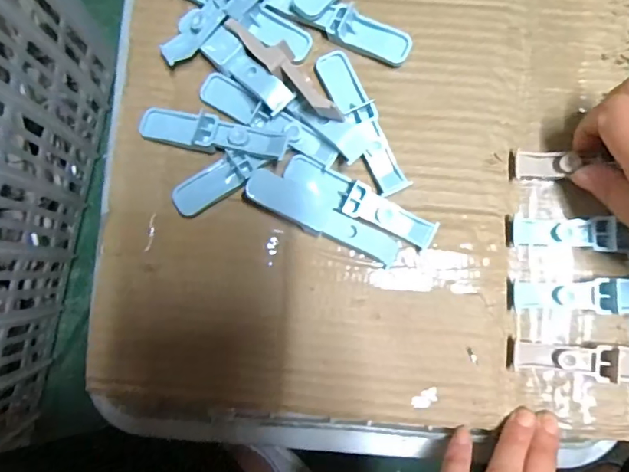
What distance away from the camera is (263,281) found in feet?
0.994

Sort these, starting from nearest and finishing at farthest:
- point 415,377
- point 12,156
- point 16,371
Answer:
point 415,377 < point 12,156 < point 16,371

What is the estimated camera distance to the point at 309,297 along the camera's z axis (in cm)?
30.1

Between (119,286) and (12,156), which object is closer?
(119,286)

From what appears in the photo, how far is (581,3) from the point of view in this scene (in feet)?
1.043

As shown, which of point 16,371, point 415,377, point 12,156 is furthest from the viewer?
point 16,371

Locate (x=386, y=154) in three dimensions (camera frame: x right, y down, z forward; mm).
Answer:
(45, -51, 298)

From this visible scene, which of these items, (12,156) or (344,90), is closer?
(344,90)

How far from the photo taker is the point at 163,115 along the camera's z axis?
31.1 centimetres

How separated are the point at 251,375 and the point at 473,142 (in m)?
0.207

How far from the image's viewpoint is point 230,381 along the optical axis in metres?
0.307

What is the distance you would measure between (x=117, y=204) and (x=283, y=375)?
0.151 meters

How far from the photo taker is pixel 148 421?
1.026 feet

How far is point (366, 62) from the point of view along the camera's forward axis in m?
0.314

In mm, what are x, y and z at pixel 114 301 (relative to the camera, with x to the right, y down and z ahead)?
(-126, 41, 302)

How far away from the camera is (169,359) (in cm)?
30.9

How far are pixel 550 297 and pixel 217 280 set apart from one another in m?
0.208

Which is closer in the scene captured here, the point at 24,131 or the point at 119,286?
the point at 119,286

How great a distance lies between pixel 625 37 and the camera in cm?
31.4

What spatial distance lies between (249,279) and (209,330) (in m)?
0.043

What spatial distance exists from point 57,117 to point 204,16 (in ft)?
0.903

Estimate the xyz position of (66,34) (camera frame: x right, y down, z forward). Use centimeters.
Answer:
(-25.5, -20.7, 49.2)

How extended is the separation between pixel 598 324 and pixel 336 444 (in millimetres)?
181
